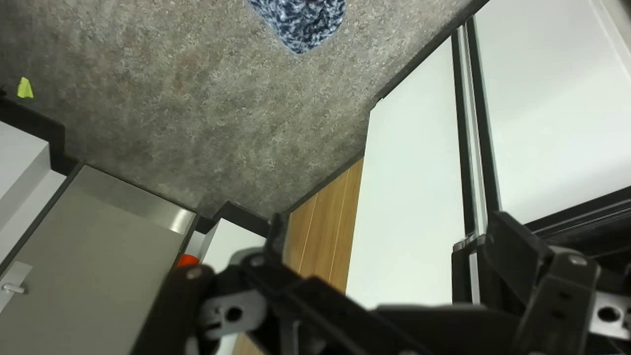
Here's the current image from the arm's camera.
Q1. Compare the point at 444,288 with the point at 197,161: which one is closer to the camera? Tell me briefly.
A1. That's the point at 444,288.

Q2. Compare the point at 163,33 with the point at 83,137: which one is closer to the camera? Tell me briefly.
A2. That's the point at 163,33.

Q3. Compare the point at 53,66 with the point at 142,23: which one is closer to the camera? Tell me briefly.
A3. That's the point at 142,23.

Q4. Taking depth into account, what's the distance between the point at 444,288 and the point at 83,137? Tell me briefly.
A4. I get 2.45 m.

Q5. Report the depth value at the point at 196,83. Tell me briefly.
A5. It's roughly 1.83 m from the lens.

